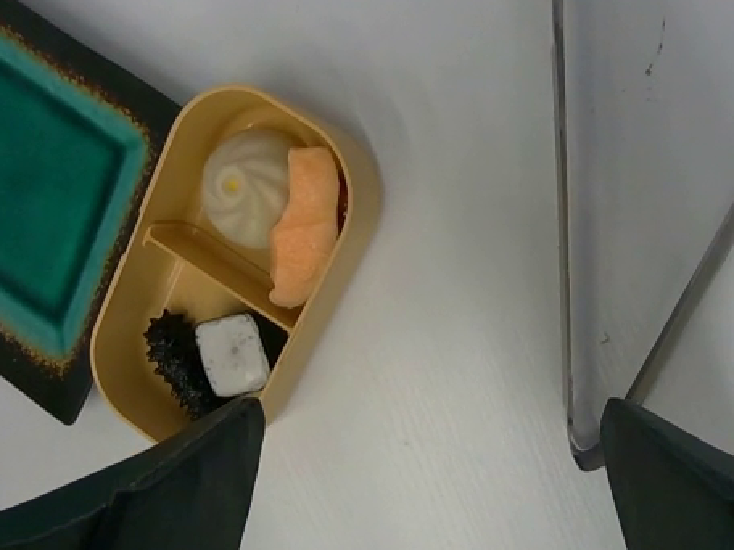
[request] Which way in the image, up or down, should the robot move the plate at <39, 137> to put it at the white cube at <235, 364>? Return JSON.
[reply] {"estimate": "down"}
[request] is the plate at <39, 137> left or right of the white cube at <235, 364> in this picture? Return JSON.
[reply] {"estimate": "left"}
